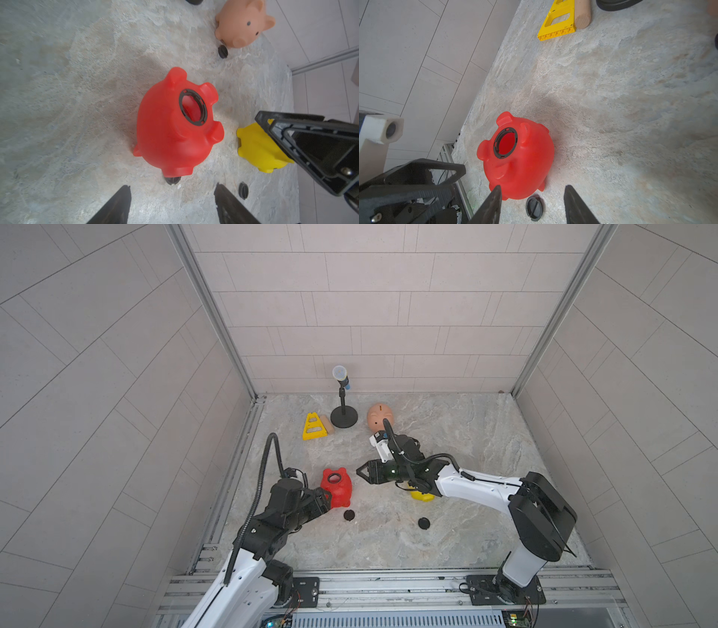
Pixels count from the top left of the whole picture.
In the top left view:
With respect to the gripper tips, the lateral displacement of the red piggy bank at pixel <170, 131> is 0.3 centimeters to the left.
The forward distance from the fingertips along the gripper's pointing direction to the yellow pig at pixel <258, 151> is 16.3 centimeters.
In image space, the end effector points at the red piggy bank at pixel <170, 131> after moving up.
